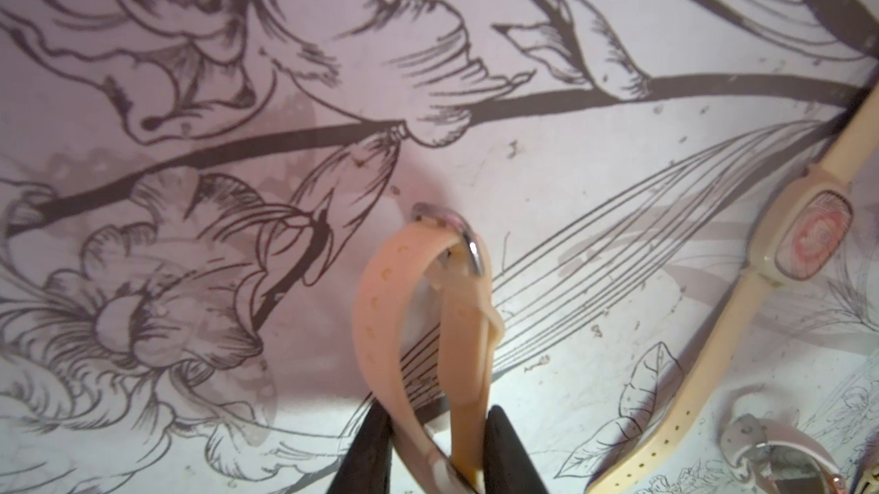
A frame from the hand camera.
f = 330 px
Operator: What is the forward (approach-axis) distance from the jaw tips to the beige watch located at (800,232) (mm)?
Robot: 36 mm.
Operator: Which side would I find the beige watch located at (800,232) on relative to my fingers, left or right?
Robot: Right.
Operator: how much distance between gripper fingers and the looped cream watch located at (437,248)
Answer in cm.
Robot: 5 cm.
